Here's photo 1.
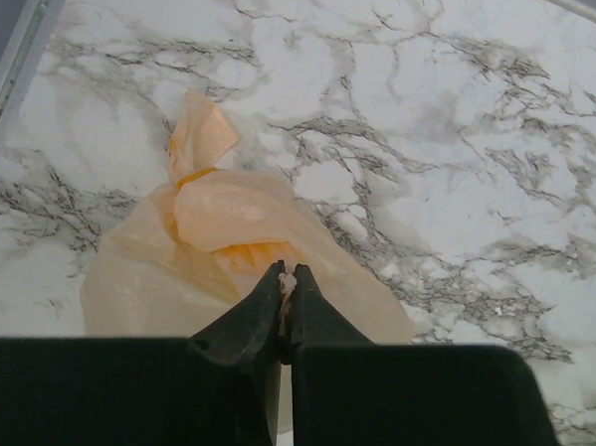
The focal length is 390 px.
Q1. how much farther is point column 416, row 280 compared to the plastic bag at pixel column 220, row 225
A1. ~0.16 meters.

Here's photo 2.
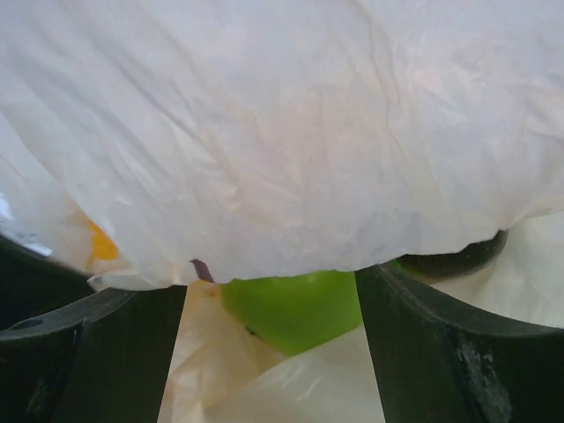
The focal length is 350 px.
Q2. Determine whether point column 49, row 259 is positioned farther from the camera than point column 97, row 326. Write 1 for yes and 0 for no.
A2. 1

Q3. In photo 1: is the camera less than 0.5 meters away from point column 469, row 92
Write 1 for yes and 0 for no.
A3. 1

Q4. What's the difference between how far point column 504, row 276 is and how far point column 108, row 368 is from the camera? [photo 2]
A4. ~0.12 meters.

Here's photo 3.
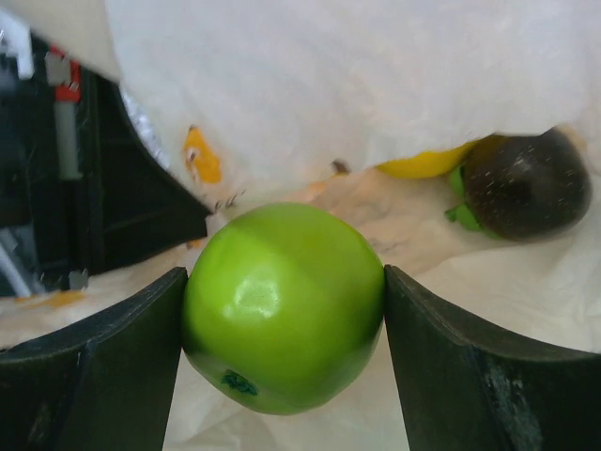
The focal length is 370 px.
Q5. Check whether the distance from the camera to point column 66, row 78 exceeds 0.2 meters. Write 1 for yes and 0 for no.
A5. 0

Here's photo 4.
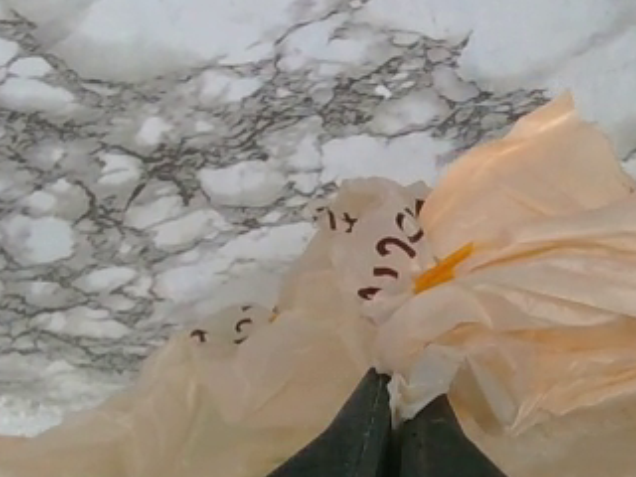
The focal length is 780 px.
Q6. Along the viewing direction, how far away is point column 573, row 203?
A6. ~0.17 meters.

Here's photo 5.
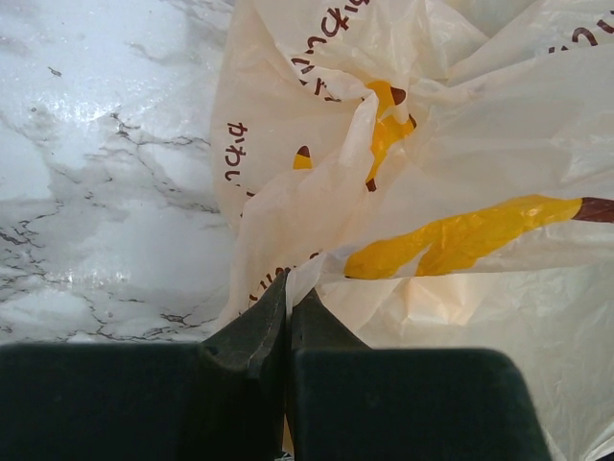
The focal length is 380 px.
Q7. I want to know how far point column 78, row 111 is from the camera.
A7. ~0.20 meters.

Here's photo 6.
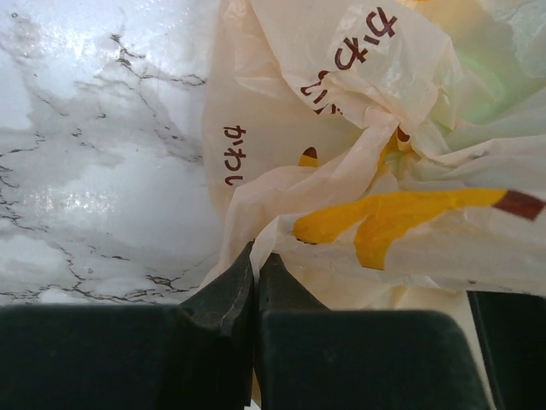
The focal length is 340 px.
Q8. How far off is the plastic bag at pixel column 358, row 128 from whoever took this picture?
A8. ~0.18 meters.

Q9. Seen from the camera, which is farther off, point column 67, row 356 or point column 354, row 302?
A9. Point column 354, row 302.

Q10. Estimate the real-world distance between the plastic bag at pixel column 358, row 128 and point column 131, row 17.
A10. ~0.12 meters.

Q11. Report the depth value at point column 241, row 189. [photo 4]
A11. ~0.38 meters.

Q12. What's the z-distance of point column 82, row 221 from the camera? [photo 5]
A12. ~0.21 meters.

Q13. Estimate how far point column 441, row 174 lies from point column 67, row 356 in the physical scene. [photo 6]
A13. ~0.19 meters.

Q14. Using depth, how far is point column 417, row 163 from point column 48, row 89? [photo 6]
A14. ~0.19 meters.

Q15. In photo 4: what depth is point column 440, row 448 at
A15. ~0.10 meters.

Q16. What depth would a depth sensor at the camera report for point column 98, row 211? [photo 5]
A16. ~0.21 meters.

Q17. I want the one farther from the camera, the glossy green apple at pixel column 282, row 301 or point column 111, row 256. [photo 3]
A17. Point column 111, row 256.

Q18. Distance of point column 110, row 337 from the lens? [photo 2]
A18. ~0.08 meters.

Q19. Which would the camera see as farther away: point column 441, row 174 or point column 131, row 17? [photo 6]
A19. Point column 441, row 174.

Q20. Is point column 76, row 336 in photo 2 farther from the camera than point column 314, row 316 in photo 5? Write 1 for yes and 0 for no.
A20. 0

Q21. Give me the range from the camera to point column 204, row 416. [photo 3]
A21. ~0.26 meters.

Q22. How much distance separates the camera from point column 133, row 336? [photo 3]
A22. ~0.09 meters.

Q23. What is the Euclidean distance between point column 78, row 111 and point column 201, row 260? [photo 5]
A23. ~0.10 meters.

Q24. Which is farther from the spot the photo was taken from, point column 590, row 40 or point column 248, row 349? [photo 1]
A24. Point column 590, row 40.

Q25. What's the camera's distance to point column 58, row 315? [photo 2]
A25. ~0.08 meters.

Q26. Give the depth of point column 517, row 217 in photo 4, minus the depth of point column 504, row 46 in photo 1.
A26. -0.21 meters.

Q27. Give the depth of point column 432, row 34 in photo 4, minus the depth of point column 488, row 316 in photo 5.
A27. 0.09 meters.

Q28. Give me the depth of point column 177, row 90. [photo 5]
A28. ~0.21 meters.

